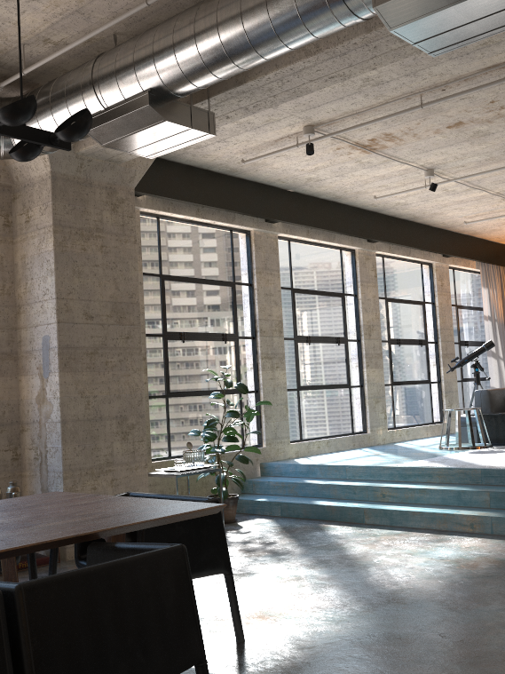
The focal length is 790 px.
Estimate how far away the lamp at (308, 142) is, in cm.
725.1
